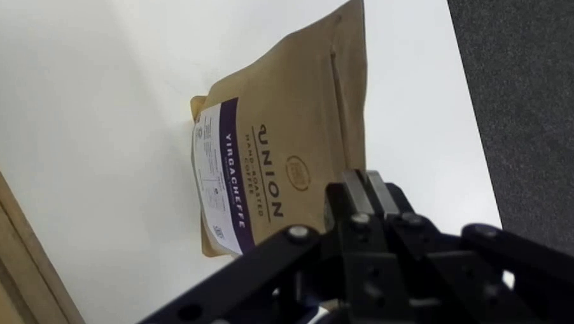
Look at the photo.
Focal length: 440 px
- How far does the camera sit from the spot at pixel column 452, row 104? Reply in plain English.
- Roughly 0.44 m.
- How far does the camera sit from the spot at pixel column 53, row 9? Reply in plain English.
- Roughly 0.31 m.
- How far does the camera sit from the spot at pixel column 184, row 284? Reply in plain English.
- Roughly 0.36 m.
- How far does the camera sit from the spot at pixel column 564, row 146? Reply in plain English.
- Roughly 1.52 m.
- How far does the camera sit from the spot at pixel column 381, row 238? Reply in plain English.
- Roughly 0.12 m.
